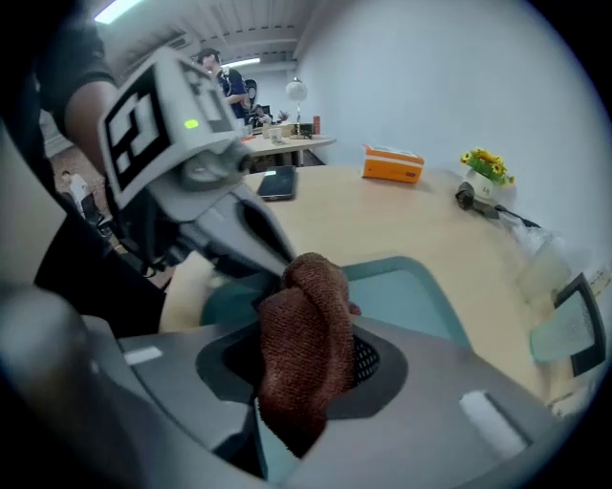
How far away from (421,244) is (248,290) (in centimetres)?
24.2

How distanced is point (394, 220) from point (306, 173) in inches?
10.06

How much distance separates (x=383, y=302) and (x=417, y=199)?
0.276m

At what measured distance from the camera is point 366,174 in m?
0.328

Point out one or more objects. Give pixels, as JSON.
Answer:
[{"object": "bunched brown cloth", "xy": [306, 344]}]

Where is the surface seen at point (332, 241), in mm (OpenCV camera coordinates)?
(37, 0, 193)

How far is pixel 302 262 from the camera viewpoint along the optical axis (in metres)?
0.098

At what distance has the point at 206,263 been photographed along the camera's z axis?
173 millimetres

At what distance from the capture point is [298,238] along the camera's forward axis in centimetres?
19.9

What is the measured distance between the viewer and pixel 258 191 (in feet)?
0.915

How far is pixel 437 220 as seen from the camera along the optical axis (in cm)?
21.9

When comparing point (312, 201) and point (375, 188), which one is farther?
point (375, 188)

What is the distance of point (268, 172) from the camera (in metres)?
0.348

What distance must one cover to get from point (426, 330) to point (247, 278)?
0.565 feet

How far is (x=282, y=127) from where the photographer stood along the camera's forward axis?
2.813 ft

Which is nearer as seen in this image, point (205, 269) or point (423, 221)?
point (205, 269)

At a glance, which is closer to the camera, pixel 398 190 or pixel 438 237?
pixel 438 237

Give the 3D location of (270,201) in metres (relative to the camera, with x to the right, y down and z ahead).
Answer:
(-0.067, -0.077, 0.270)
